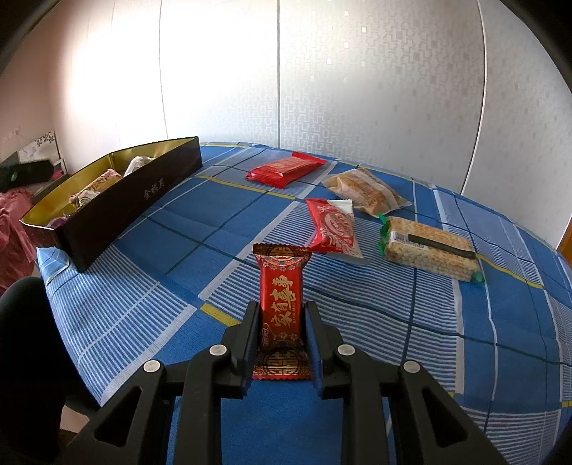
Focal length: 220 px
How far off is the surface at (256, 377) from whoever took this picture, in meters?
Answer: approximately 0.096 meters
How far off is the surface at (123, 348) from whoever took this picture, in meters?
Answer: approximately 0.101 meters
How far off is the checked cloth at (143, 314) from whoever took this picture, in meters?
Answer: approximately 0.122 meters
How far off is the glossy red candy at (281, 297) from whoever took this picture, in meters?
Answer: approximately 0.114 meters
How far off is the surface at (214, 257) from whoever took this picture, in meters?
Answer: approximately 0.166 meters
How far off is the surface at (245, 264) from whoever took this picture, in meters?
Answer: approximately 0.160 meters
